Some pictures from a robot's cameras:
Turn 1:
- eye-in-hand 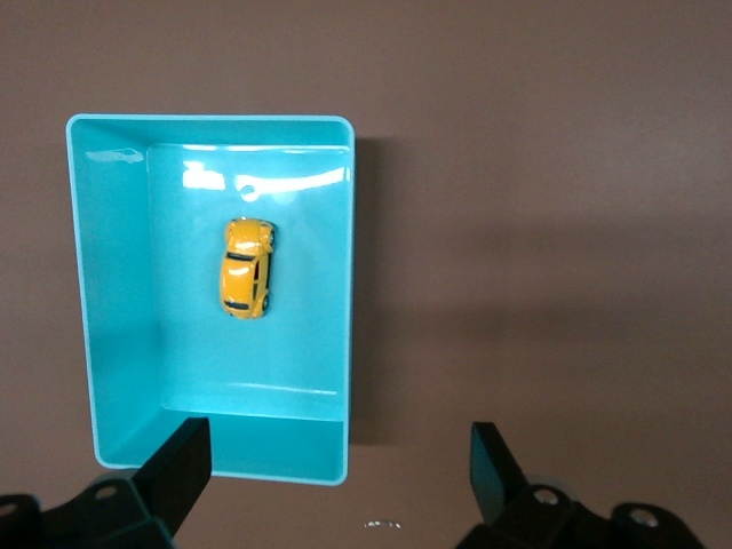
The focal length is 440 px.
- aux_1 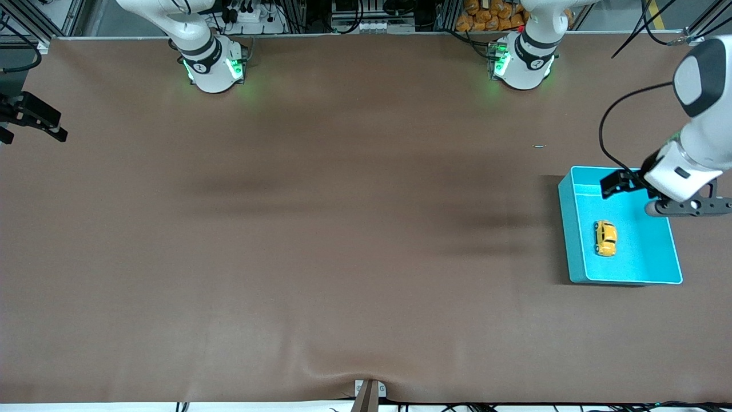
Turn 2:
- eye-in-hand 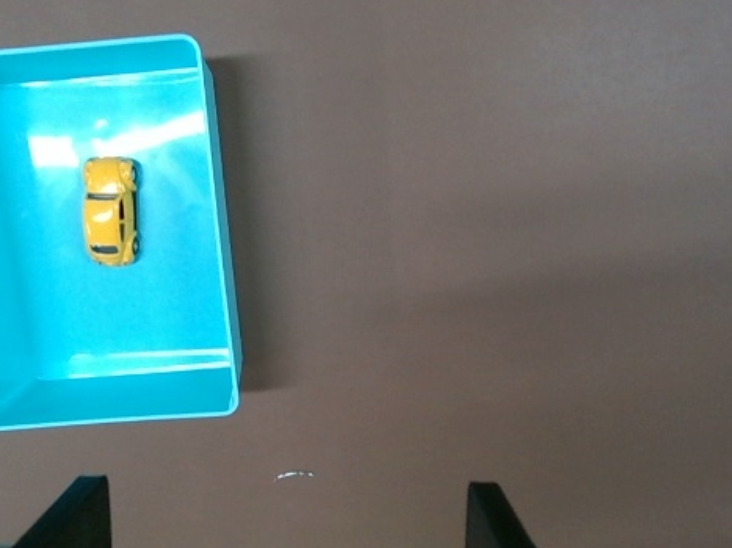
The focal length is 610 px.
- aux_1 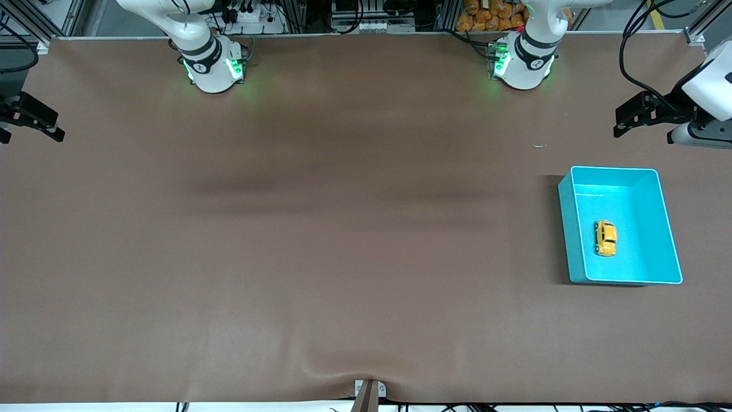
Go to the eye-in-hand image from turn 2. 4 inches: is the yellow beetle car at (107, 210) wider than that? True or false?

False

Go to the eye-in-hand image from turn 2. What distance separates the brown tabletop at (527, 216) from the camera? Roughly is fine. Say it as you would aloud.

Twenty-four inches

